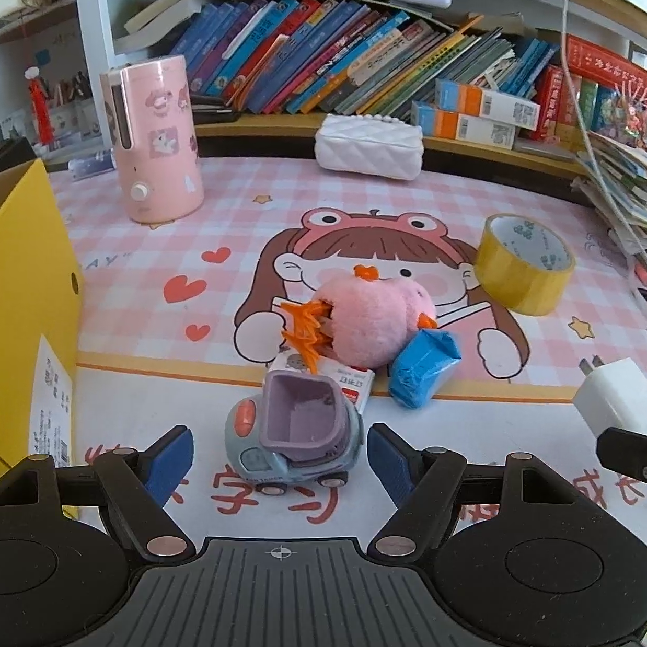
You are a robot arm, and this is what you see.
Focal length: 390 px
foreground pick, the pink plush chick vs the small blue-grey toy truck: The small blue-grey toy truck.
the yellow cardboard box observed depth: 156mm.
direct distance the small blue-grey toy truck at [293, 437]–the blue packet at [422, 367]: 79mm.
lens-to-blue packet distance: 188mm.
